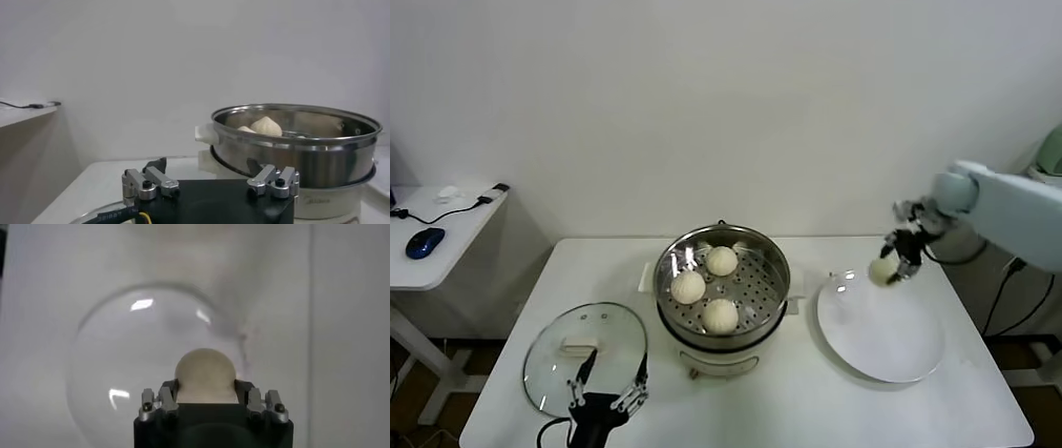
the steamer near [304, 152] → point [292, 147] length (mm) ... 16
far object point [198, 58] vs the steamer near [304, 152] ... point [198, 58]
more distant: point [344, 181] or point [104, 97] ... point [104, 97]
point [162, 32] distance from viewpoint (mm) ... 645
point [265, 17]–point [332, 11] distance (mm) ... 229
depth margin point [332, 11] over point [292, 147] (mm) ... 387
depth at point [265, 17] (mm) ... 653
